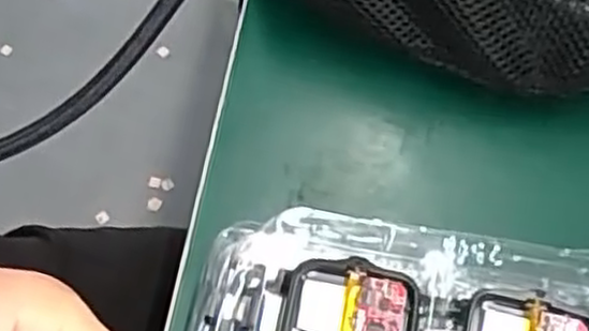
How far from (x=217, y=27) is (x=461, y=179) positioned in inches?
34.12

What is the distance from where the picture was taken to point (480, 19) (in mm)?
352

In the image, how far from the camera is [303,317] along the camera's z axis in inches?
10.65

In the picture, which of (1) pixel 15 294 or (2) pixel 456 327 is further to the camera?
(2) pixel 456 327

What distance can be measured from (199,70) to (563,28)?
87.8 cm

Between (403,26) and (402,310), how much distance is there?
0.487ft

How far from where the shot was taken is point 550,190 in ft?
1.229

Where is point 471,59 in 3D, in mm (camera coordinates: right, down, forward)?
(78, -47, 366)

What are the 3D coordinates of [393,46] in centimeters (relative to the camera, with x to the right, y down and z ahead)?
(4.4, -5.4, 37.3)

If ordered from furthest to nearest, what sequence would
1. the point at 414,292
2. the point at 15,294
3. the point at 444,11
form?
1. the point at 444,11
2. the point at 414,292
3. the point at 15,294

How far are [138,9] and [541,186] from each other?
0.904m

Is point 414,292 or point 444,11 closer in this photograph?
point 414,292

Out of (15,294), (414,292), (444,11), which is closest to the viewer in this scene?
(15,294)

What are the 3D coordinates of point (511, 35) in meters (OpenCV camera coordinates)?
(0.091, -0.055, 0.353)

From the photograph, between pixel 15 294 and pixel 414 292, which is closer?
pixel 15 294

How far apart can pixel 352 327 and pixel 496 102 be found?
154 mm

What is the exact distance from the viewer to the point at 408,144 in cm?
37.7

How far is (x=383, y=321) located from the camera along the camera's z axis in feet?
0.868

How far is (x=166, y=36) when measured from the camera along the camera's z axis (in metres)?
1.176

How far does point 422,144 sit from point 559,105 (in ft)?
0.203

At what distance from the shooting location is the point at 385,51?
37.4 centimetres

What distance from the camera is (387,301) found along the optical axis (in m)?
0.268

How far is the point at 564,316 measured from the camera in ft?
0.890
